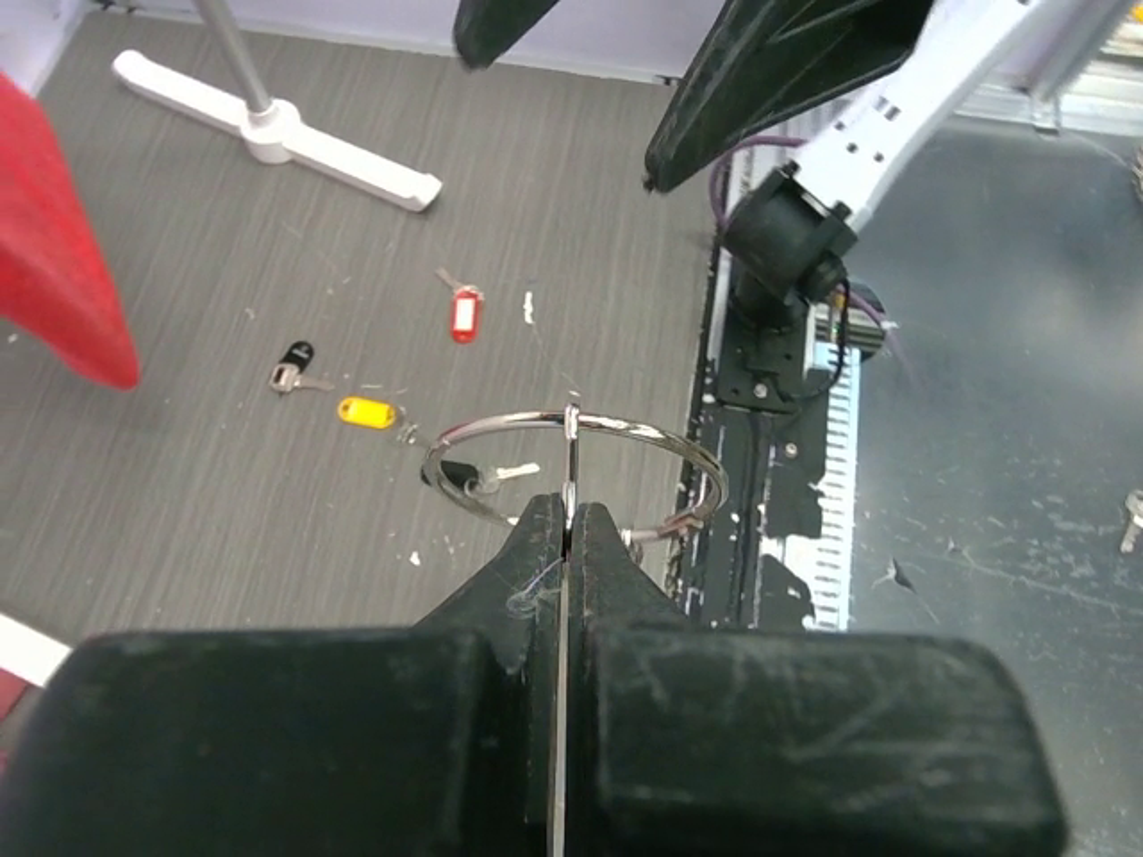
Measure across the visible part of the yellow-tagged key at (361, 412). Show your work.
Physical size ~ 5.3 cm
Endpoints: (338, 407), (399, 420)
Size in pixels = sqrt((399 - 338)**2 + (420 - 407)**2) = 62 px
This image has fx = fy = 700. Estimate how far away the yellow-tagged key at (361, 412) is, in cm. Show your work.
Depth = focal length * physical size / size in pixels = 700 * 5.3 / 62 = 59.8 cm
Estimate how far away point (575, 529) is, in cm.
12.0
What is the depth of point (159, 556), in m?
0.54
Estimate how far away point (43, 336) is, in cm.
38.7
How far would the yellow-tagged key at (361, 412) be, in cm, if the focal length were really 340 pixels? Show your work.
Depth = focal length * physical size / size in pixels = 340 * 5.3 / 62 = 29.1 cm
